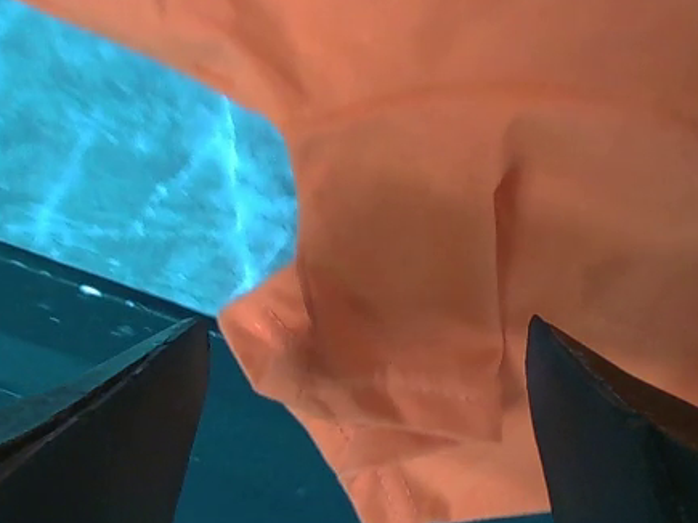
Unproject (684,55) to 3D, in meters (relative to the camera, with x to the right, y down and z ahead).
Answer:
(0.070, -0.043, 0.126)

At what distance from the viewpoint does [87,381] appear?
0.11 metres

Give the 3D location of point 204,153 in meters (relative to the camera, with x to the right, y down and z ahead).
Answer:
(-0.038, -0.029, 0.170)

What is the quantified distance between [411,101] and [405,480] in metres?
0.13

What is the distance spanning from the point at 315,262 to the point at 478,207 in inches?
1.90

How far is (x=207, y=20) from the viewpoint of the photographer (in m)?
0.15

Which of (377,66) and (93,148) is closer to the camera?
(377,66)

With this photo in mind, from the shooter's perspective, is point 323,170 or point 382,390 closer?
point 323,170

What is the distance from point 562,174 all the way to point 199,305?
0.378ft

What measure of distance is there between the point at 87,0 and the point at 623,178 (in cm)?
13.5

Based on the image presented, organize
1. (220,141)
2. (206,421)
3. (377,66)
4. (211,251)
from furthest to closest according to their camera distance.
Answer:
(206,421), (211,251), (220,141), (377,66)

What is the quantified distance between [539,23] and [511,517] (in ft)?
0.54

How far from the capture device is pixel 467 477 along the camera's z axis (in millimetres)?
207

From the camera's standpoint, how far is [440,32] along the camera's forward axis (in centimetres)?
13.7

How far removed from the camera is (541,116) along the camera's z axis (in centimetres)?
14.1

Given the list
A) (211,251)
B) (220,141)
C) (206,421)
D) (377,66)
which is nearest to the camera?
(377,66)

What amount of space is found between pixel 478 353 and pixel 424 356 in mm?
16

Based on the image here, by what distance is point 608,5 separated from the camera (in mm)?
125

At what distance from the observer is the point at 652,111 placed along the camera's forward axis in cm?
13.4

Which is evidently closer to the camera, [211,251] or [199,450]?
[211,251]

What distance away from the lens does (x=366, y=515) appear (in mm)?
221

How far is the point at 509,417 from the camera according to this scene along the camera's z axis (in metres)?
0.19

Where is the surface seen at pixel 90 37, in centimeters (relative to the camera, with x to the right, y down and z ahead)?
(-6.4, -5.6, 15.9)
